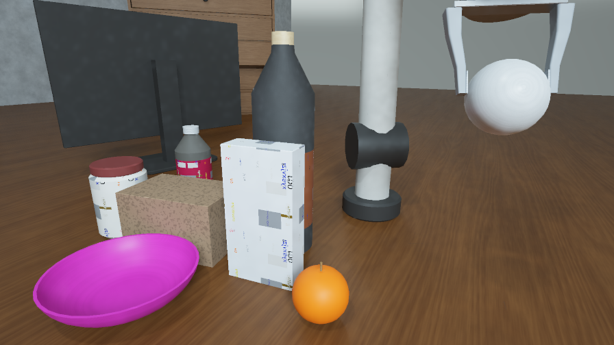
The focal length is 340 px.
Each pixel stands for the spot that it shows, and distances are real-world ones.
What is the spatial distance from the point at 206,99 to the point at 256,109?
0.629 meters

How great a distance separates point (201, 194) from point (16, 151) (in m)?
0.975

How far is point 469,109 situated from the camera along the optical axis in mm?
305

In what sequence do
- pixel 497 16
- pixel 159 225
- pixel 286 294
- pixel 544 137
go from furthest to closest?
1. pixel 544 137
2. pixel 159 225
3. pixel 286 294
4. pixel 497 16

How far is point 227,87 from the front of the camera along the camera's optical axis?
3.477ft

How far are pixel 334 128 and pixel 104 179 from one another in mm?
1142

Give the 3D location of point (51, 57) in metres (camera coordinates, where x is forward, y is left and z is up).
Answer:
(0.726, 0.550, 0.248)

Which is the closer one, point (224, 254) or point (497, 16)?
point (497, 16)

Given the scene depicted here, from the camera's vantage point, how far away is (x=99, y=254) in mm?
443

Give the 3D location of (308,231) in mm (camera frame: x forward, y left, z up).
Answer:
(509, -3, -89)

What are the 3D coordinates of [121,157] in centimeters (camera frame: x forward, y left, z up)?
(56.4, 30.9, 2.5)

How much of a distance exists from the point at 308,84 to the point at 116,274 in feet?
1.161

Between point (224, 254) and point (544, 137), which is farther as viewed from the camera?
point (544, 137)

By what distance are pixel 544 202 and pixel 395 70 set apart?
1.465ft

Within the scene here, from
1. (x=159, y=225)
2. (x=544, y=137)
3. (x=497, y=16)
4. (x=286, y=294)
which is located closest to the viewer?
(x=497, y=16)

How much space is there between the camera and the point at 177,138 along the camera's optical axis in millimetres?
947

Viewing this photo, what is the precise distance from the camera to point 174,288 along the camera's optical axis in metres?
0.358

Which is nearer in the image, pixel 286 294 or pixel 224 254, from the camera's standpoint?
pixel 286 294

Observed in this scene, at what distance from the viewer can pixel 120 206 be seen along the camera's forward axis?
1.605 feet

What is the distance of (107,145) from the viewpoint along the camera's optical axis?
1167 millimetres

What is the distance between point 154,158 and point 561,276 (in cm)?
95.7

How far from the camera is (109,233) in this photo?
53.3 centimetres

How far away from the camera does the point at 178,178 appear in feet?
1.801
